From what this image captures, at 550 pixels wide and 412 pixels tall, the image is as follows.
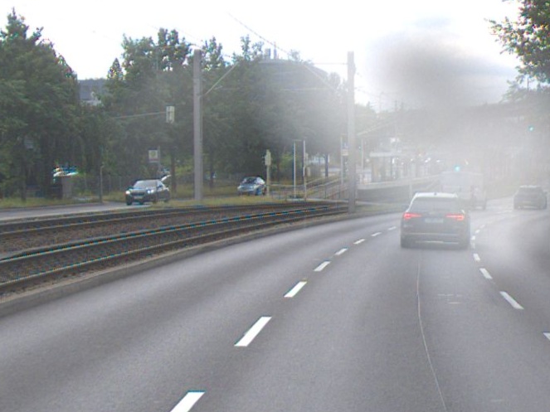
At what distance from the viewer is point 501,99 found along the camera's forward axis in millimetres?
48226

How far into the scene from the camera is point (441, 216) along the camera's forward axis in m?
33.7

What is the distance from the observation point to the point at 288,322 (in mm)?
15538

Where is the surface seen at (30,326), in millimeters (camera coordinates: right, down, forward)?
(-2611, 1233, 14752)

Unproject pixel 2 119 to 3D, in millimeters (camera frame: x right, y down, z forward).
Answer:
(-13997, -4261, 71201)

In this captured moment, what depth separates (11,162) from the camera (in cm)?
7955

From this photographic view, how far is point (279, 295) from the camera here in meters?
19.3

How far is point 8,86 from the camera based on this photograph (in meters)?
70.5

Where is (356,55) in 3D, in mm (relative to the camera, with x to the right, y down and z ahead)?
(4008, -7098, 66166)

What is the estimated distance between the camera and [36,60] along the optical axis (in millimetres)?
79029

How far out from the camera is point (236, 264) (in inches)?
1026

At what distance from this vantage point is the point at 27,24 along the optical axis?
7994cm
